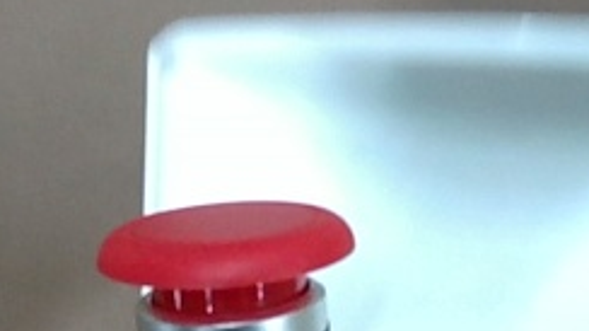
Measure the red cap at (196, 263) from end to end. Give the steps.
Actual span: about 3.8 cm
Edge pixels: (103, 272), (348, 251)
Apparent span = sqrt((348 - 103)^2 + (272 - 251)^2) = 246 px
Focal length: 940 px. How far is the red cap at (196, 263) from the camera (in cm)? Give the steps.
Distance = focal length * actual span / apparent span = 940 * 3.8 / 246 = 14.5 cm
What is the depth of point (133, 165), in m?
0.38
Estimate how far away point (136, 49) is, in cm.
37.8
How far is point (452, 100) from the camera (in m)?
0.27
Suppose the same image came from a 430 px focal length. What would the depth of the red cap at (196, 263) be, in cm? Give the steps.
Distance = focal length * actual span / apparent span = 430 * 3.8 / 246 = 6.6 cm
